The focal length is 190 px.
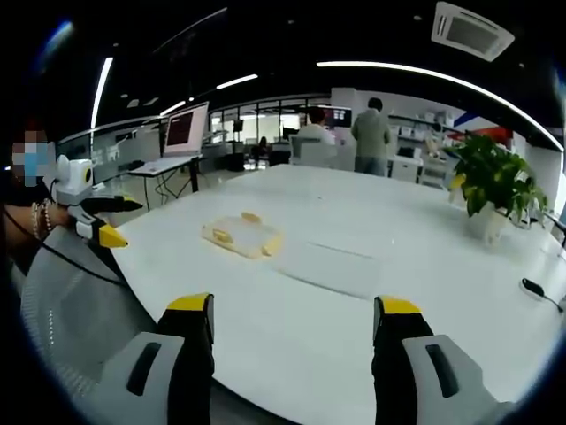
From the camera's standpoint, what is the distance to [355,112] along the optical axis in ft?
16.36

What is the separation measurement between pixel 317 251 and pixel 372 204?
362 millimetres

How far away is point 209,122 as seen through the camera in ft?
17.48

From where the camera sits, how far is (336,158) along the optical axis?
148.0 cm

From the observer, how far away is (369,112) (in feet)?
6.87

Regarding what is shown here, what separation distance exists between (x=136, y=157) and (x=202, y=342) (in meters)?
6.67

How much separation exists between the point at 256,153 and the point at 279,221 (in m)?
5.13

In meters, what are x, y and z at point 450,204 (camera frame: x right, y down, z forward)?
(0.759, -0.052, 0.643)

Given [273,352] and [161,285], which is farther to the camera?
[161,285]

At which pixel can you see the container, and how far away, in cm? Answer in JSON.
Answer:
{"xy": [240, 235], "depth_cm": 40.0}

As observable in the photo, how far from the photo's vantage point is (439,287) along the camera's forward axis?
24.1 centimetres

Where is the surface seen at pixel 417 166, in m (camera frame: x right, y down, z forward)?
(1.966, -0.768, 2.321)

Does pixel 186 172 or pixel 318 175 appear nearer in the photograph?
pixel 318 175

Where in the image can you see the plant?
[493, 184]

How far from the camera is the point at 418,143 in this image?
4.23 meters

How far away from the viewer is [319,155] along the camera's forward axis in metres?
1.52

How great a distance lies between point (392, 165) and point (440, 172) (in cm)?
82.4

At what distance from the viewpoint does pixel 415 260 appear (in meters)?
0.32

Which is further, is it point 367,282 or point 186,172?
point 186,172
